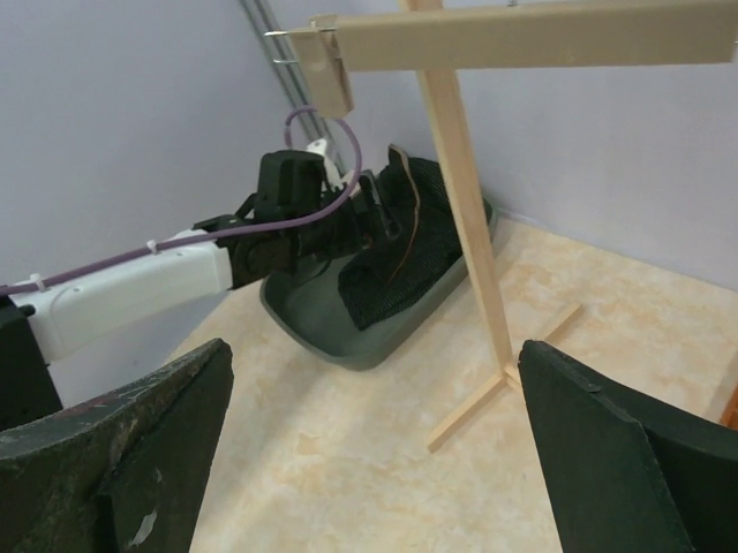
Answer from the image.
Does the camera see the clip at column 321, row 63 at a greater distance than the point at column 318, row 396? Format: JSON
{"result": false}
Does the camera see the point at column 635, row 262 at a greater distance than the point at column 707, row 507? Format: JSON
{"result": true}
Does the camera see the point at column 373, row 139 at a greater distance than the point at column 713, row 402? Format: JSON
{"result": true}
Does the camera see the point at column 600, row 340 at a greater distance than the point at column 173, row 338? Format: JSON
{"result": false}
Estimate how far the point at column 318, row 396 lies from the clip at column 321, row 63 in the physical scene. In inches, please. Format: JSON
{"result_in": 20.2}
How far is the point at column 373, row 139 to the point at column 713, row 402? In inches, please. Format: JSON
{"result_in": 25.7}
